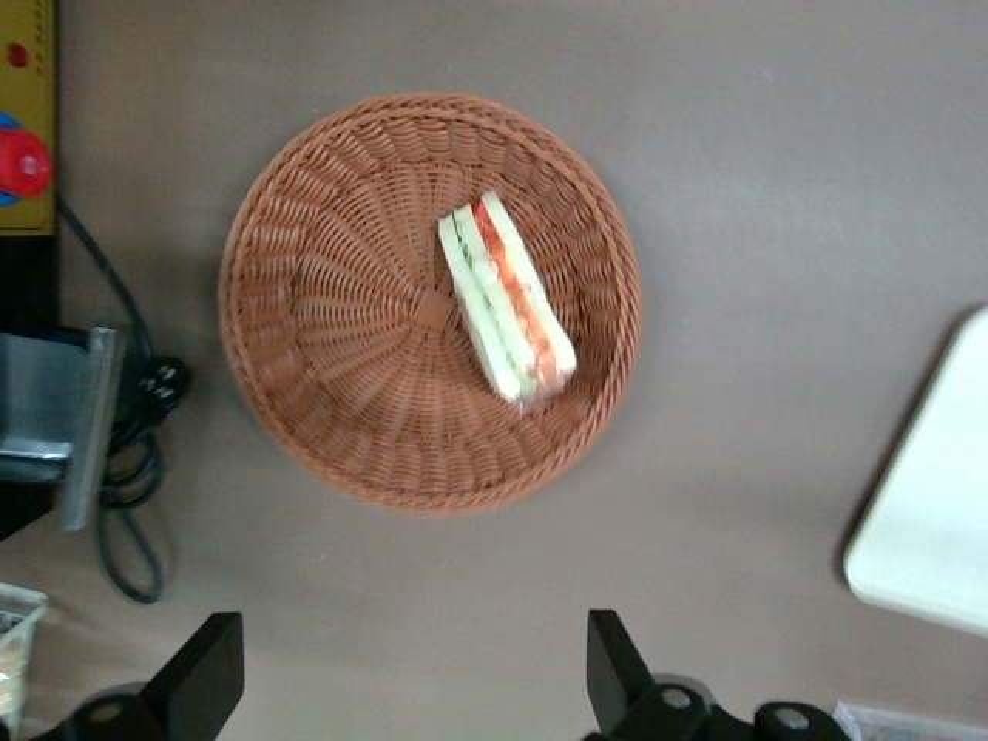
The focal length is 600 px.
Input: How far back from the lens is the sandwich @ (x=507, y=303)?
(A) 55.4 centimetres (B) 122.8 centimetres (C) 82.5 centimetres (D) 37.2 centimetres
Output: D
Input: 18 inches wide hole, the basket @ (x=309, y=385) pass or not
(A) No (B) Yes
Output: B
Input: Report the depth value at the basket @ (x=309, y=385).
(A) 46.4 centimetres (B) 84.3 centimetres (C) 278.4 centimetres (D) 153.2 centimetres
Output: A
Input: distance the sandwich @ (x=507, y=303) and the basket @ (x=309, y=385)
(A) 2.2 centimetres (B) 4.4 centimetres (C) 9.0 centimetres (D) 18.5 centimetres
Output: D
